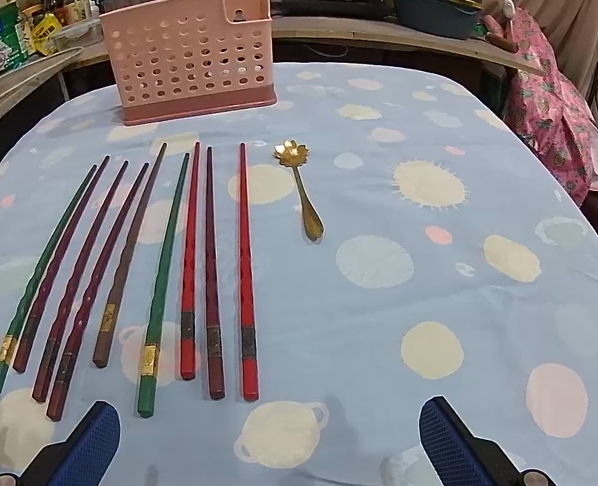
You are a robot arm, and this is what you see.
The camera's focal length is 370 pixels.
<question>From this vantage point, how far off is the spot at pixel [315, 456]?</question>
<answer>Estimated at 14.3 centimetres.</answer>
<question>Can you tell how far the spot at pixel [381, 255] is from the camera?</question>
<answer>Close to 23.3 centimetres.</answer>
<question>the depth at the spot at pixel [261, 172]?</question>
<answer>Roughly 30.4 centimetres.</answer>
